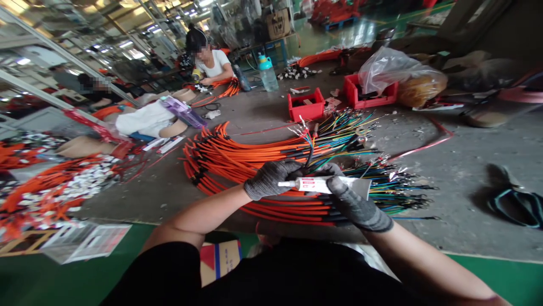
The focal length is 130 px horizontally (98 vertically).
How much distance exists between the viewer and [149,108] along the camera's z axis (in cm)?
78.2

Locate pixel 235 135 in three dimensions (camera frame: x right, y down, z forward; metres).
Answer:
(-0.187, -0.130, 0.729)

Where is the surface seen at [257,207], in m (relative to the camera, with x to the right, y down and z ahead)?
(-0.039, 0.234, 0.434)

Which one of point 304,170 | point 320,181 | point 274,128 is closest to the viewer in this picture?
point 320,181

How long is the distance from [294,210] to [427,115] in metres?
0.693

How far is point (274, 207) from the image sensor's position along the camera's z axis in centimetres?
41.8

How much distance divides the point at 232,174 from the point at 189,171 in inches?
9.69

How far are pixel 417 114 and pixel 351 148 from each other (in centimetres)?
34.1

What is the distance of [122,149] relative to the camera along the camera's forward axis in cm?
96.4

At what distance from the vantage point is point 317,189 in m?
0.192

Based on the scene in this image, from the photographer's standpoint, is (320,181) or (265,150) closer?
(320,181)

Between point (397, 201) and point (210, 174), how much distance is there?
25.55 inches

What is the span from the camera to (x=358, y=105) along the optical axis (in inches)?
22.97

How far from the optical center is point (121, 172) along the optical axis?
2.690 ft

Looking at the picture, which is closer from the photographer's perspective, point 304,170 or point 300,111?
point 304,170

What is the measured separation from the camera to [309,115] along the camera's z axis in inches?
24.91

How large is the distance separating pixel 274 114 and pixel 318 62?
1.062m

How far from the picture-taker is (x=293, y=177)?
0.840 feet

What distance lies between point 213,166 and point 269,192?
398 mm

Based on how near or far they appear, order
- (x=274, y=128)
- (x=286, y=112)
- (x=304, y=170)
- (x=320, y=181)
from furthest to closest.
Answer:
(x=286, y=112) → (x=274, y=128) → (x=304, y=170) → (x=320, y=181)

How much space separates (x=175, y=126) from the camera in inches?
34.83

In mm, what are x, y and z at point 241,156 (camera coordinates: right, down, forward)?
(-116, 13, 554)

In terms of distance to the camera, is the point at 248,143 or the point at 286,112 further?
the point at 286,112
